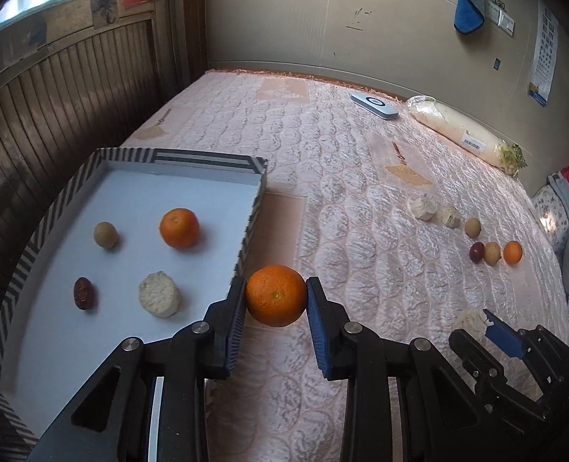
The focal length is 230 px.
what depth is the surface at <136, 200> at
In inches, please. It's about 8.5in away.
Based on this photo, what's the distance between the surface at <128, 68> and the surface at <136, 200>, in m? Just about 0.395m.
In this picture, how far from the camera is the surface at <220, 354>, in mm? The depth is 69mm.
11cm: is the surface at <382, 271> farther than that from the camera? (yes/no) Yes.
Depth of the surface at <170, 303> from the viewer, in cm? That's 14.2cm.
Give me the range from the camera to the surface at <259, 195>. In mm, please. The camera is 195mm from the surface at <259, 195>.
